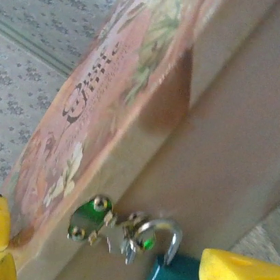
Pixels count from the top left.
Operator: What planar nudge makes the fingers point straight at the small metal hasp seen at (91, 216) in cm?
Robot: 0.6 left, then 1.1 up
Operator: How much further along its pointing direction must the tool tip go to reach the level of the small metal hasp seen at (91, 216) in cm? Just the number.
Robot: 1.3
